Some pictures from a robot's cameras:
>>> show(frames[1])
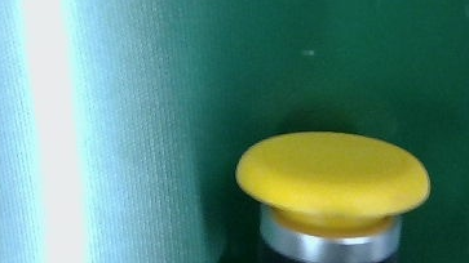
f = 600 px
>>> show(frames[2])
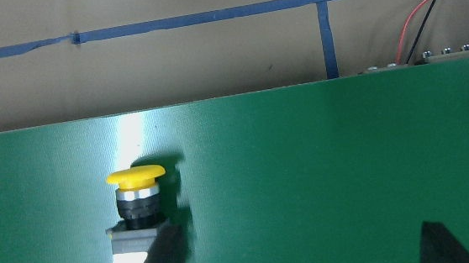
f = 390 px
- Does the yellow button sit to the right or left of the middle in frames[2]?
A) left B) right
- A
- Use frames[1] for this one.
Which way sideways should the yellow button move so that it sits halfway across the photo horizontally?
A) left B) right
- A
